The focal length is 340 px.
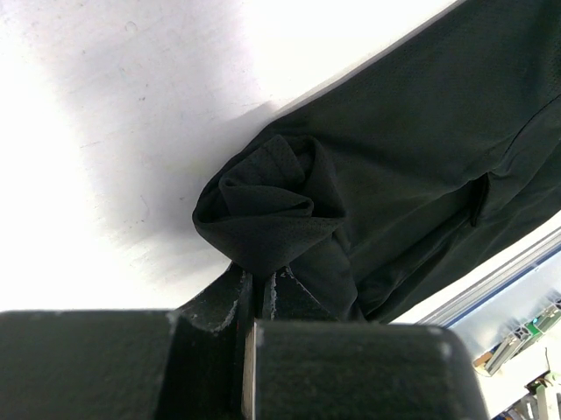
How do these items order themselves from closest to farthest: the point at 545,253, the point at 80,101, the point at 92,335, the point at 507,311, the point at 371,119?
1. the point at 92,335
2. the point at 80,101
3. the point at 371,119
4. the point at 545,253
5. the point at 507,311

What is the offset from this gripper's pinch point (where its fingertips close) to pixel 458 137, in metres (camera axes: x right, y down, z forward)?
(0.093, -0.054, 0.016)

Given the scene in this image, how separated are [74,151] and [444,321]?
452 millimetres

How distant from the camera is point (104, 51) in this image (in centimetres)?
8.5

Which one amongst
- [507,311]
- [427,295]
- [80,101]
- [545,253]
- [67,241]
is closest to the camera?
[80,101]

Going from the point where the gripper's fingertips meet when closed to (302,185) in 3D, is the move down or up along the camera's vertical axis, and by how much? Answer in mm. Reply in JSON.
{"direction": "up", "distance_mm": 28}

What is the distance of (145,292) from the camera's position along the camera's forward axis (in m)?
0.150

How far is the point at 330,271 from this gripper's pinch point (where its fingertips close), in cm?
5.1

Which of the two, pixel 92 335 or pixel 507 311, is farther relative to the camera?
pixel 507 311

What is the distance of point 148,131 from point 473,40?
12.7cm

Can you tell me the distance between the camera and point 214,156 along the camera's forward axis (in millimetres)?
119

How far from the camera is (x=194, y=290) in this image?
164mm

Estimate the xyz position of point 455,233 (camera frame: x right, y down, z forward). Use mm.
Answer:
(124, 15, 239)

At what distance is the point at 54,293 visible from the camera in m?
0.128

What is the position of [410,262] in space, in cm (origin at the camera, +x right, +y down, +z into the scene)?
(9.0, 3.4, 23.5)

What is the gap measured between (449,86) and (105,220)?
0.475ft

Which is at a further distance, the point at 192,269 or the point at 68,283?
the point at 192,269

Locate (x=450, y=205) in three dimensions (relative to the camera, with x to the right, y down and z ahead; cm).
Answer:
(11.0, -0.5, 21.8)

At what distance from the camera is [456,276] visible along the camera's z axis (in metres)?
0.303

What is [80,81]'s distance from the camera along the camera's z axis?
8.7 centimetres

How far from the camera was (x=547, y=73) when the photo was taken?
0.162 m

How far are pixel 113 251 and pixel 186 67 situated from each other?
2.86 inches

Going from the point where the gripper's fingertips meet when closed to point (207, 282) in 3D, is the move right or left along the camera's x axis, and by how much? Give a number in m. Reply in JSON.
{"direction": "left", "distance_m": 0.029}

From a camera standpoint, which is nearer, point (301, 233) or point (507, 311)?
point (301, 233)

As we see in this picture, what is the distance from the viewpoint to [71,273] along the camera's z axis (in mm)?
125

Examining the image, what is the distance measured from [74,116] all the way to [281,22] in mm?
64

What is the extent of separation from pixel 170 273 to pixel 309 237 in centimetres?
6.5
